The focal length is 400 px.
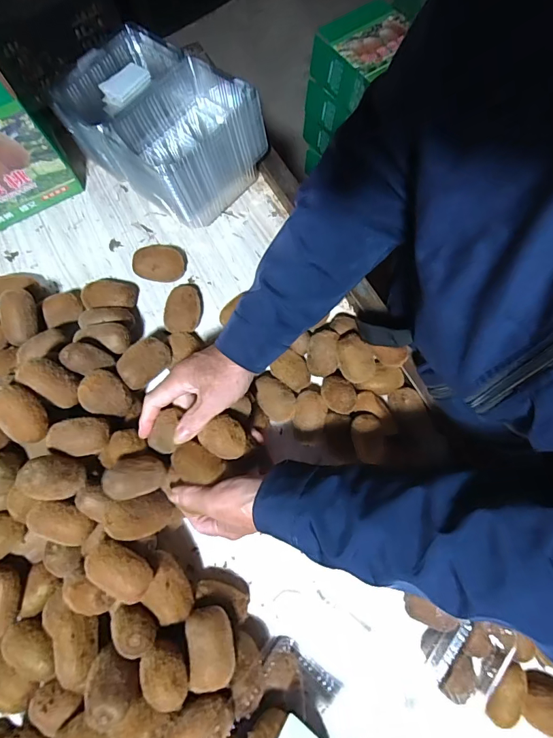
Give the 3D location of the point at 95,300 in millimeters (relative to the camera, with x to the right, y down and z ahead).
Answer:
(-243, -96, 531)

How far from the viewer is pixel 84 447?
0.43 metres

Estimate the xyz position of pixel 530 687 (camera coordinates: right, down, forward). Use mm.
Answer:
(247, 305, 431)

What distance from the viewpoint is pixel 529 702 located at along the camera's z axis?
0.42 m

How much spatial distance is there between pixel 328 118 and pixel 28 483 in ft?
3.84

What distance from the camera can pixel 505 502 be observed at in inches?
11.40

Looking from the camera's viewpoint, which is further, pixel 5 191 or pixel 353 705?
pixel 5 191

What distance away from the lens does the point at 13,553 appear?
0.46m

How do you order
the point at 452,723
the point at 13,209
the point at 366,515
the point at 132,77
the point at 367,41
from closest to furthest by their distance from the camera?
the point at 366,515
the point at 452,723
the point at 132,77
the point at 13,209
the point at 367,41

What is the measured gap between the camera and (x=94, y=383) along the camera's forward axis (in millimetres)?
441

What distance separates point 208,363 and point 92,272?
0.30m

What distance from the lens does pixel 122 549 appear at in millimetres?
399

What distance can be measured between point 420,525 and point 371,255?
24.5cm

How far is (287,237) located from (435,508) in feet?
0.87

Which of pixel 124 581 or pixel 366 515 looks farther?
pixel 124 581

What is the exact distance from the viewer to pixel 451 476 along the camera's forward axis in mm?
329

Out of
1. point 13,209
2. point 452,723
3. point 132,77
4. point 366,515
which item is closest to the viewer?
point 366,515

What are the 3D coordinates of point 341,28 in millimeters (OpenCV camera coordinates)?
(162, -846, 931)

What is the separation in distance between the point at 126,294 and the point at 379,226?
343mm

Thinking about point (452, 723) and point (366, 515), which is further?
point (452, 723)

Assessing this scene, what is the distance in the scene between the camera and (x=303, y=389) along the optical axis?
51.0 cm

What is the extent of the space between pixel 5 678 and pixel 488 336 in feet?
1.89

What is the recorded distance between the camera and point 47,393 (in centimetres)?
43.0
